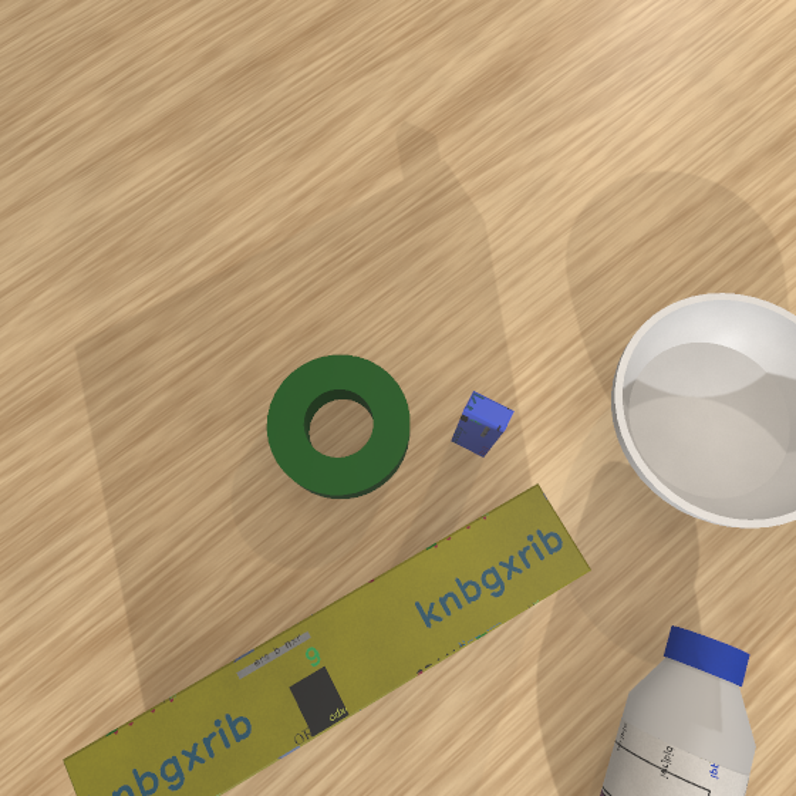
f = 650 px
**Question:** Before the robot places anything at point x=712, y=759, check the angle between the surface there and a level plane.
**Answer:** 2 deg

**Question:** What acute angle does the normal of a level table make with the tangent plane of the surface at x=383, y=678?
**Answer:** 90 deg

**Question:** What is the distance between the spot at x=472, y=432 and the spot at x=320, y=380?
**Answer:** 76 mm

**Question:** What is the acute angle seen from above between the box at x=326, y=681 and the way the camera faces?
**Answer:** 61 deg

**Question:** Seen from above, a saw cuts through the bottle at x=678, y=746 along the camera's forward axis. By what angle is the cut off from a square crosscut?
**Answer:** 69 deg

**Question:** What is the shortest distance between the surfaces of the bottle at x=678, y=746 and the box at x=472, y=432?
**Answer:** 105 mm

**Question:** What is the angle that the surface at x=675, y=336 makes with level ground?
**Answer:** 52 deg

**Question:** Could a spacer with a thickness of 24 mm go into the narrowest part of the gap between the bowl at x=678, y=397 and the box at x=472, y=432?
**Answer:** yep

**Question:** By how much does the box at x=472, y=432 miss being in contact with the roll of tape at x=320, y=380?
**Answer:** 20 mm

